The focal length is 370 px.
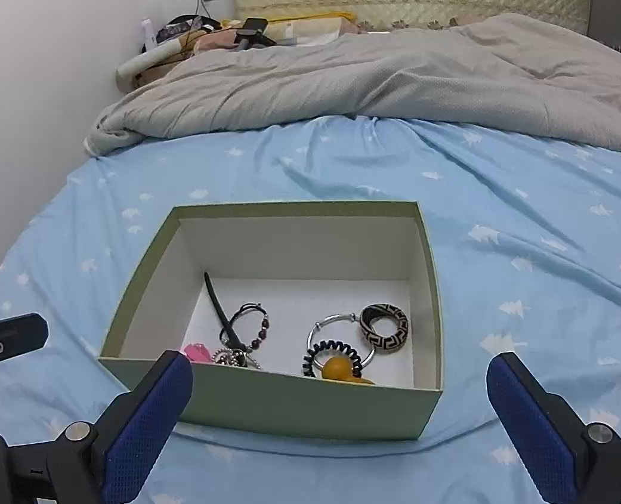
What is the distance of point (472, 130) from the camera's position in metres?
0.61

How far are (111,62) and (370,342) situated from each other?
63.93 inches

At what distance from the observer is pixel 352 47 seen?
998 mm

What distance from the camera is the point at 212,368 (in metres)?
0.22

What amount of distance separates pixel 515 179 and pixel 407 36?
2.686 feet

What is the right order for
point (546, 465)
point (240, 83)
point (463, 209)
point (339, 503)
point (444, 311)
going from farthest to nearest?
point (240, 83) → point (463, 209) → point (444, 311) → point (339, 503) → point (546, 465)

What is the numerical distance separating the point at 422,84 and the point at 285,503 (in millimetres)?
678

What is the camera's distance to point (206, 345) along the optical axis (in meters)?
0.36

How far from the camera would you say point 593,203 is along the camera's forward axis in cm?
44.1

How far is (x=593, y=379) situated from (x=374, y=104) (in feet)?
1.98

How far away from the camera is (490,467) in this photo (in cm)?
23.1

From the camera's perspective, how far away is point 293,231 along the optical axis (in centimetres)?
35.4

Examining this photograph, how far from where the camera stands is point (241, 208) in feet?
1.13

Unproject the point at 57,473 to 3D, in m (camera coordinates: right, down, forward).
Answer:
(-0.053, 0.045, 0.051)

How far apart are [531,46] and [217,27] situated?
139.9 centimetres

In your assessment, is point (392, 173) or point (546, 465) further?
point (392, 173)

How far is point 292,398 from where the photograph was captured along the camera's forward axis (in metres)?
0.23

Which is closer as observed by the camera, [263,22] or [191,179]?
[191,179]

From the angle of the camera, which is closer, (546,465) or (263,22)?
(546,465)

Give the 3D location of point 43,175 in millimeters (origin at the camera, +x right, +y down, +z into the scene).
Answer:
(-964, -270, 1044)

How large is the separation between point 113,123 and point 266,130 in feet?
1.23

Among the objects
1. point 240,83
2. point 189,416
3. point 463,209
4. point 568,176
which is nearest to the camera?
point 189,416

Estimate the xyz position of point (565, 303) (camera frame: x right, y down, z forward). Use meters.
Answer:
(0.277, 0.057, 0.329)
